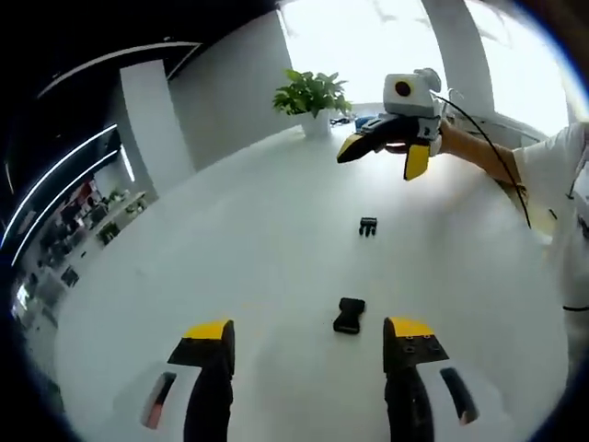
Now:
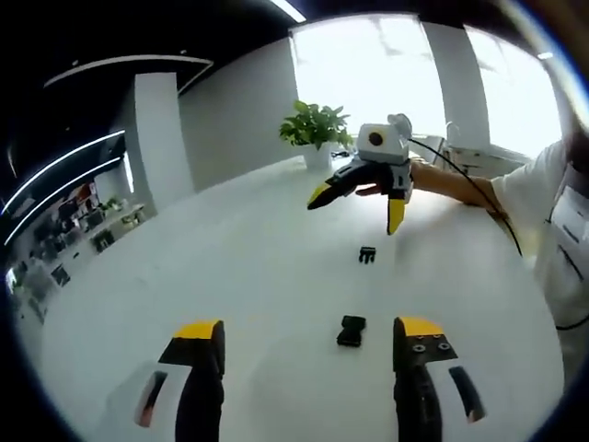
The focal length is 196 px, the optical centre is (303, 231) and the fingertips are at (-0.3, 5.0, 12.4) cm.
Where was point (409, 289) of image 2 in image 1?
[412, 267]
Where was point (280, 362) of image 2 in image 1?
[276, 351]
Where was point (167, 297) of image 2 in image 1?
[168, 289]
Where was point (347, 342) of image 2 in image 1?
[345, 328]
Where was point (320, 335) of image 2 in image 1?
[318, 320]
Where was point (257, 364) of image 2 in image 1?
[255, 354]
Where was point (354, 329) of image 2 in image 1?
[352, 313]
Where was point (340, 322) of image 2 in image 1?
[338, 304]
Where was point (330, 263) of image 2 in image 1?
[330, 239]
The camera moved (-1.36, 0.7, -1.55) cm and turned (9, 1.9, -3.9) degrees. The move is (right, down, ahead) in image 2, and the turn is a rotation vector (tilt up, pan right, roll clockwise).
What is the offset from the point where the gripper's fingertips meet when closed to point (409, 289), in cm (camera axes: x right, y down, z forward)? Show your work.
Match in image 1: (412, 267)
Lens distortion: too large to triangulate
Estimated depth: about 17.7 cm
Right of the camera: about 11.1 cm
Down from the camera: about 6.1 cm
Offset = (right, down, depth) - fingertips = (11.1, 6.1, 17.7) - (-0.3, 5.0, 12.4) = (11.4, 1.1, 5.3) cm
Between the fingers? no
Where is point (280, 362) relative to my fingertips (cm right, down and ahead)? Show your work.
Match in image 1: (276, 351)
Lens distortion: too large to triangulate
Estimated depth: about 13.2 cm
Right of the camera: about -1.9 cm
Down from the camera: about 10.6 cm
Offset = (right, down, depth) - fingertips = (-1.9, 10.6, 13.2) - (-0.3, 5.0, 12.4) = (-1.6, 5.6, 0.8) cm
Between the fingers? no
